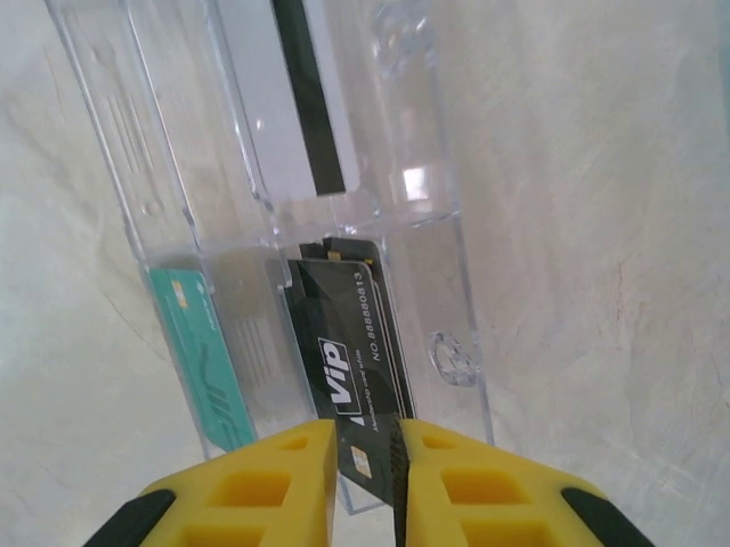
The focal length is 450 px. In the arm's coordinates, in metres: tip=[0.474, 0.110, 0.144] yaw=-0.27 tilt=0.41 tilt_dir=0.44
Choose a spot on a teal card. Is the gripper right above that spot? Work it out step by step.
Teal card: at (184, 299)
Where the gripper would land: (307, 345)
Gap right in the image ≈ -0.040 m
Gap up in the image ≈ 0.011 m
Image right, in the arm's axes = (cos(yaw), sin(yaw)) = (cos(-0.27), sin(-0.27)) = (0.964, -0.267)
Image up, in the arm's axes = (-sin(yaw), cos(yaw)) = (0.267, 0.964)
Move = gap right · image right + gap up · image up = -0.040 · (0.964, -0.267) + 0.011 · (0.267, 0.964) = (-0.036, 0.021) m
Target = tip + move = (0.474, 0.110) + (-0.036, 0.021) = (0.438, 0.131) m
Distance to move = √((-0.036)² + 0.021²) = 0.042 m
Lined up (within 0.02 m)? 0.042 ≥ 0.02, so no
